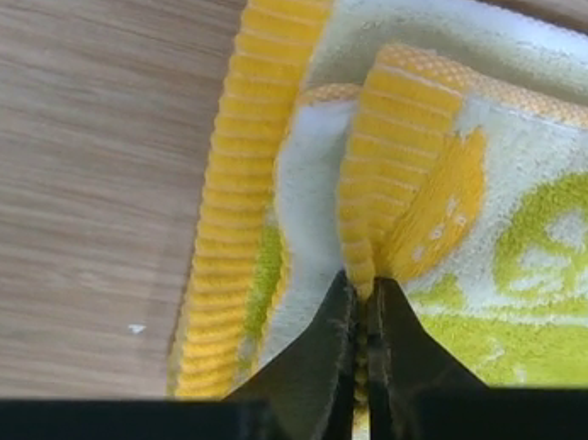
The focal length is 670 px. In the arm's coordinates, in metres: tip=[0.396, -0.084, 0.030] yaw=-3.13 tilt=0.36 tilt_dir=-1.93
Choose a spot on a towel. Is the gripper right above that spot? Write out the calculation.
Towel: pixel (571, 243)
Spot straight below the gripper: (358, 247)
Error right in the image ≈ 0.049 m
Error up in the image ≈ 0.004 m
Image right, in the arm's axes = (cos(yaw), sin(yaw)) = (cos(-3.13), sin(-3.13)) = (-1.000, -0.012)
Image up, in the arm's axes = (-sin(yaw), cos(yaw)) = (0.012, -1.000)
Move = error right × image right + error up × image up = 0.049 × (-1.000, -0.012) + 0.004 × (0.012, -1.000) = (-0.049, -0.005) m
Goal = tip + move = (0.396, -0.084) + (-0.049, -0.005) = (0.347, -0.089) m
Distance to move = √((-0.049)² + (-0.005)²) = 0.049 m
Lined up (within 0.02 m)? 0.049 ≥ 0.02, so no
